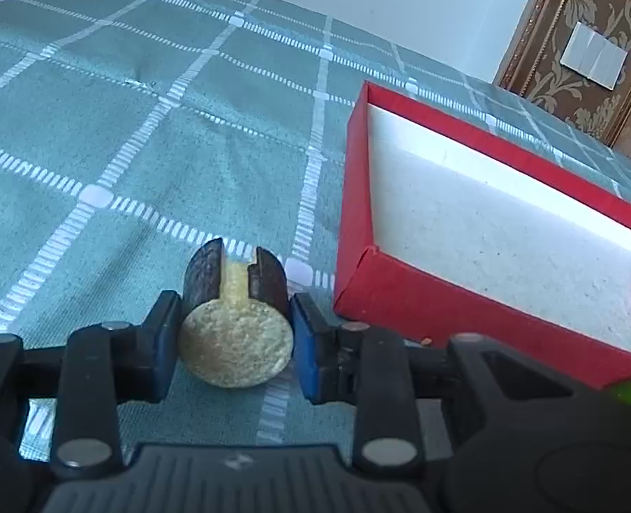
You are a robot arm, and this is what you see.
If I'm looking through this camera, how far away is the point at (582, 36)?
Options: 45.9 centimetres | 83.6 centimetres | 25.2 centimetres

83.6 centimetres

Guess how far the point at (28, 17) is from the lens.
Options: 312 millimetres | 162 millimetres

312 millimetres

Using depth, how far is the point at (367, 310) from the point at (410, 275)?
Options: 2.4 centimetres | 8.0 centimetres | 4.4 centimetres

2.4 centimetres

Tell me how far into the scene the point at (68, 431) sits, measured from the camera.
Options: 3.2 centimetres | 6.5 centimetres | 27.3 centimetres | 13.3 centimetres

6.5 centimetres

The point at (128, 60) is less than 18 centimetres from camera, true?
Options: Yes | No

No

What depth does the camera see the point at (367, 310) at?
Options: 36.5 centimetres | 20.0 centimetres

20.0 centimetres

